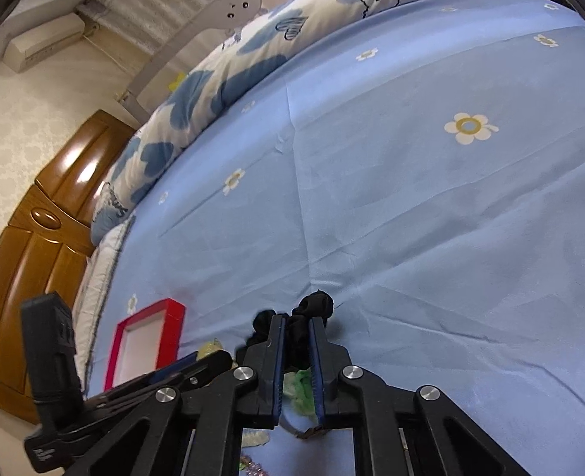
Prompt: At what distance from the camera does the point at column 338, row 473 appear? (in cm)
Response: 10.2 cm.

Prompt: The point at column 179, row 111 or the point at column 206, row 341: which one is farther away from the camera?
Response: The point at column 179, row 111.

Prompt: What distance separates the point at column 400, row 198 from the camera? (in cm)
Response: 18.8 cm.

Prompt: The point at column 416, row 200 vs the point at column 377, row 141: is the first one nearer the camera? Return a boolean.
Response: True

Prompt: Estimate depth: the point at column 469, row 142. (in cm)
Response: 17.0 cm.

